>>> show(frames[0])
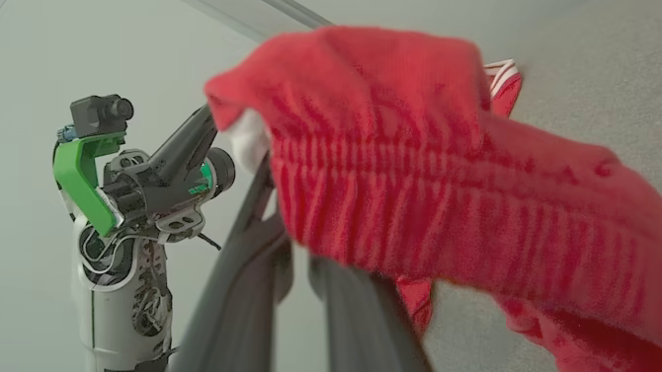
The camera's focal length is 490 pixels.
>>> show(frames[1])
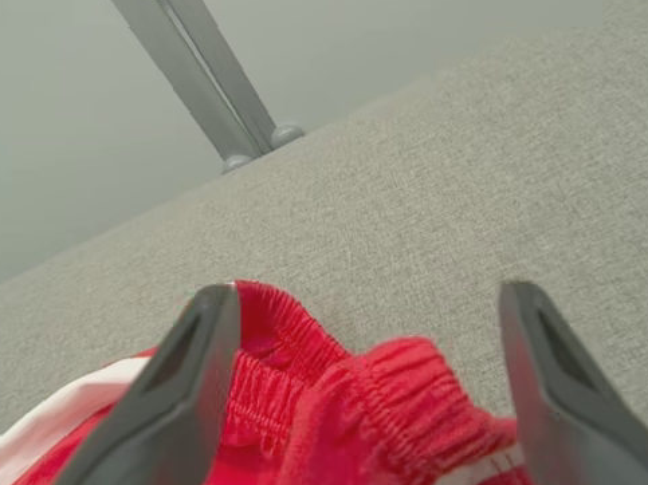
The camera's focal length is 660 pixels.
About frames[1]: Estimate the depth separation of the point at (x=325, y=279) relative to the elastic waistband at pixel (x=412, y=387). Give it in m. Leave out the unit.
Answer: 0.156
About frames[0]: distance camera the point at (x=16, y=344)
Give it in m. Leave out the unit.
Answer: 0.886
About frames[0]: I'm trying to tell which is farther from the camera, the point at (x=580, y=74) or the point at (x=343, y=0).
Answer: point at (x=343, y=0)
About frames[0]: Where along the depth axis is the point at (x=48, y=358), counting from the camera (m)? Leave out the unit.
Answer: 0.901
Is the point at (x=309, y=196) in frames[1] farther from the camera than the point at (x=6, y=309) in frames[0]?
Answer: No.
